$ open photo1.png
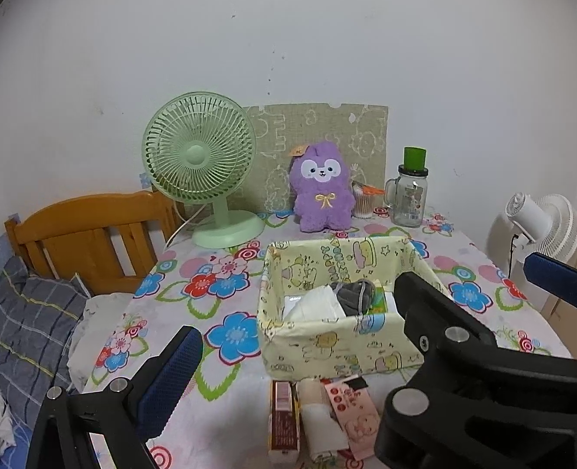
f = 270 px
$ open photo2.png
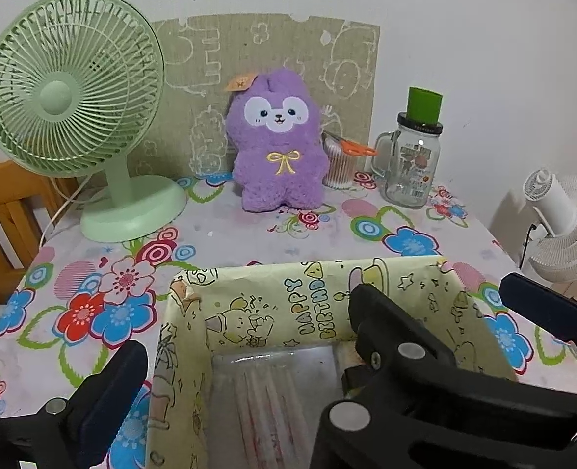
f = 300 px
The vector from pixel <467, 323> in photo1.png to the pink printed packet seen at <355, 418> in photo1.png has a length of 212 mm.
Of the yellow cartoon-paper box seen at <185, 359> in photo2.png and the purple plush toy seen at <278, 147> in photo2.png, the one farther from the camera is the purple plush toy.
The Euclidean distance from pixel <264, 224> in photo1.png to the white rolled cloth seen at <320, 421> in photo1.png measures 496 mm.
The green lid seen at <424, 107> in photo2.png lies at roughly 376 mm from the camera.
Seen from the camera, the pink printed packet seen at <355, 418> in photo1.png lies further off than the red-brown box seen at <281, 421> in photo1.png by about 28 mm.
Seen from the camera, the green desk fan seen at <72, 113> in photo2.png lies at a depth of 220 mm.
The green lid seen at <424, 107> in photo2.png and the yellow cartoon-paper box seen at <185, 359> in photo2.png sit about 424 mm from each other.
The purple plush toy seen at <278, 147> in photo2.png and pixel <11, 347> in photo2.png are 413 mm apart.
